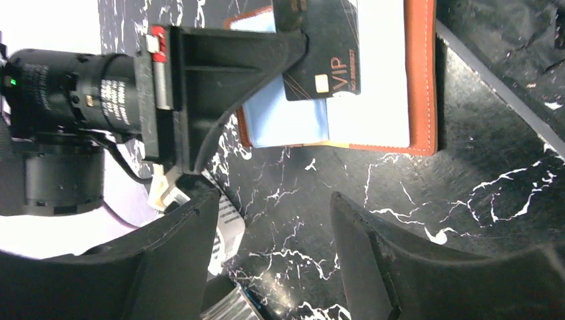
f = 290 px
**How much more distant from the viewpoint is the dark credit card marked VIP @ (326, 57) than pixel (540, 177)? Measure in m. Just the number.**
0.059

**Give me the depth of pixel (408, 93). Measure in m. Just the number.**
0.161

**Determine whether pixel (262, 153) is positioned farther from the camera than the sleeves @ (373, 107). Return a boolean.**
True

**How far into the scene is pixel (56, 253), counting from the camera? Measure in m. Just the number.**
0.605

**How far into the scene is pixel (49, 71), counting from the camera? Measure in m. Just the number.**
0.192

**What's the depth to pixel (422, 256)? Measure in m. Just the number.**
0.067

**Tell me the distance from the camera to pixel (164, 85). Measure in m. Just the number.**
0.179

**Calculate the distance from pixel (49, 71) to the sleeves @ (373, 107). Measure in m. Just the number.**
0.216

